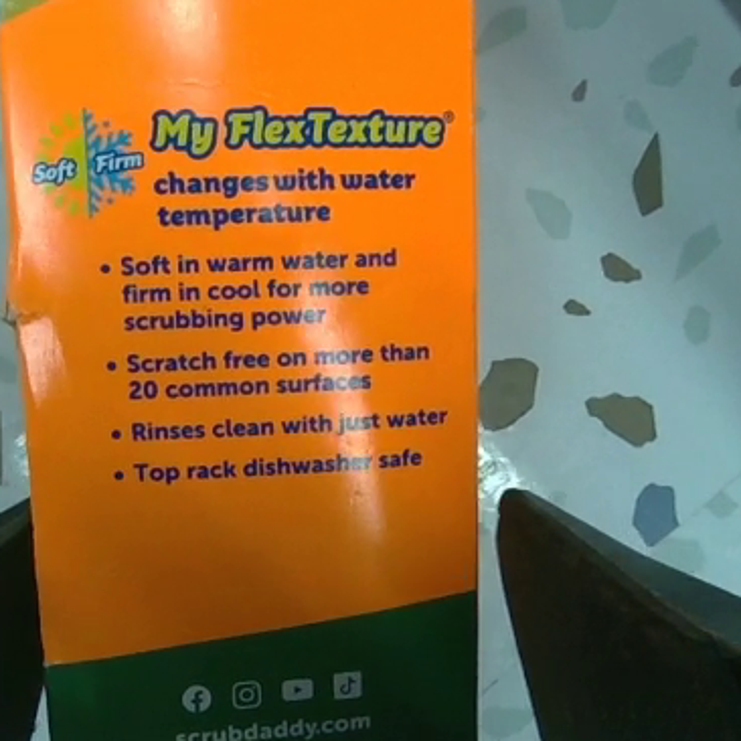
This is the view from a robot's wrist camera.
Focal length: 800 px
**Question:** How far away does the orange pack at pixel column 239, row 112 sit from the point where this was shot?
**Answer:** Roughly 0.105 m

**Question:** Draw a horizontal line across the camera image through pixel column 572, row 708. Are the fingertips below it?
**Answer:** No

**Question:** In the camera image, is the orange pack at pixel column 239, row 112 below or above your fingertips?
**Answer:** Above

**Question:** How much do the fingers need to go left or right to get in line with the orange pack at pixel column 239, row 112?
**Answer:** 0.005 m to the left

